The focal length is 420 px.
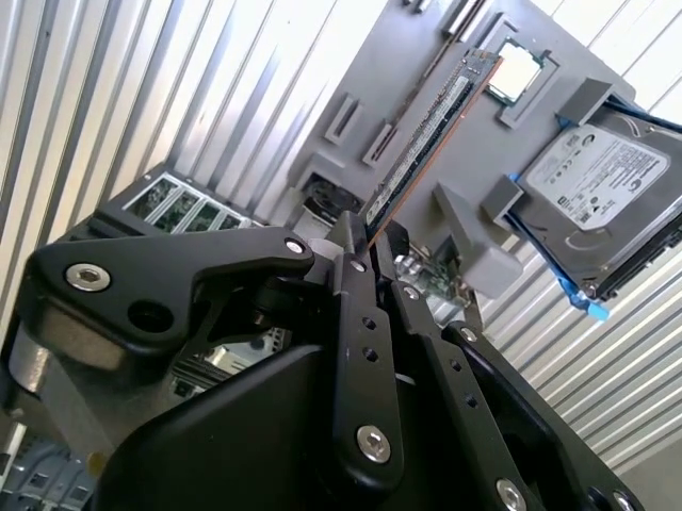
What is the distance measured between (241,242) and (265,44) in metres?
0.278

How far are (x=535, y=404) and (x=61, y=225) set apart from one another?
0.441 metres

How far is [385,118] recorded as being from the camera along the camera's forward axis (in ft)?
1.118

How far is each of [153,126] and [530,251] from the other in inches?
14.22

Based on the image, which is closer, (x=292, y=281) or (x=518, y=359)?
(x=292, y=281)

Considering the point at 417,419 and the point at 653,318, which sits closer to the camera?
the point at 417,419

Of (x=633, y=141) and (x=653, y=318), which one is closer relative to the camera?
(x=633, y=141)

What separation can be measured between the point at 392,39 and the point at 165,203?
0.213 metres

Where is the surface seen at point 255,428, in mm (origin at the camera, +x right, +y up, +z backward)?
(-13, -27, -64)

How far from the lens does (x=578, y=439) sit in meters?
0.090

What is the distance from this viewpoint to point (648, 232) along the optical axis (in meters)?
0.231

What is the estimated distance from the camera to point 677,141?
0.239 meters

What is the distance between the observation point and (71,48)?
328mm

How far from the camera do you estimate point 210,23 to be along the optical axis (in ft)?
1.041

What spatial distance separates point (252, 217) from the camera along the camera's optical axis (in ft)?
1.268

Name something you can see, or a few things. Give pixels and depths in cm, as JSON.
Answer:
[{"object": "grey holder", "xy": [425, 42], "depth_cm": 31.4}, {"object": "ram", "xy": [432, 127], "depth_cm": 13.4}]

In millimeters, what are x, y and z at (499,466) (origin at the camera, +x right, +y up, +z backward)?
(26, -35, -68)

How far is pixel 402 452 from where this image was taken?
0.064 metres
